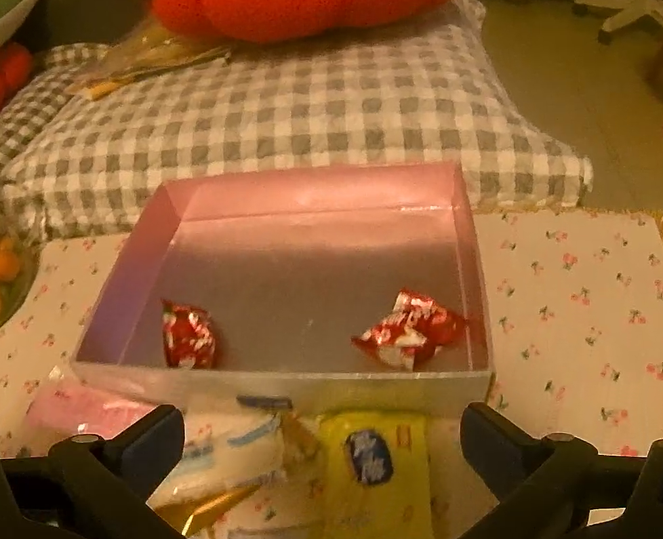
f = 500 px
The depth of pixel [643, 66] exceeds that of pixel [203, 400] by 959 millimetres.
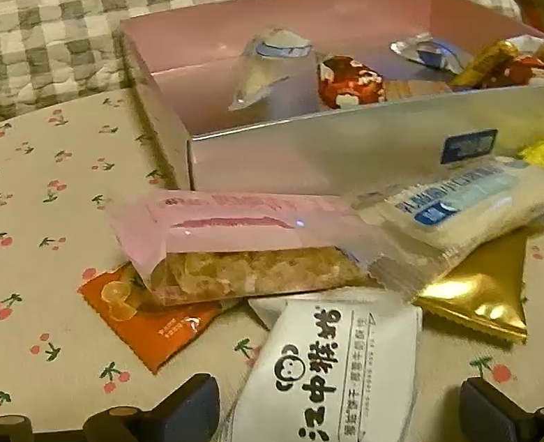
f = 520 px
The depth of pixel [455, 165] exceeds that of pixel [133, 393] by 64 millimetres.
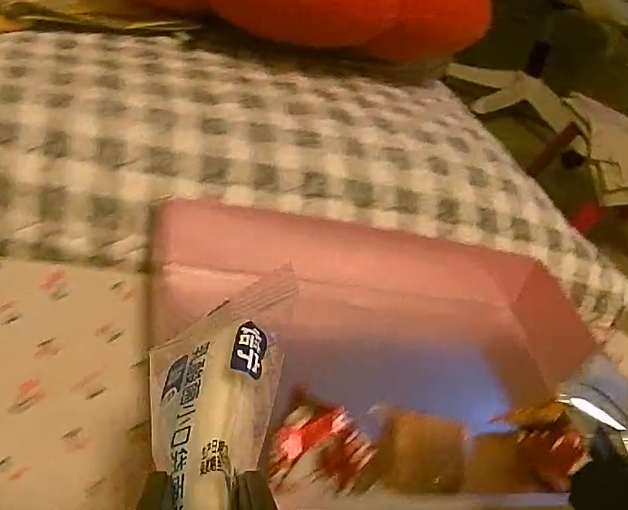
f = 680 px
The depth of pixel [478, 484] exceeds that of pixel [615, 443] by 123 millimetres.
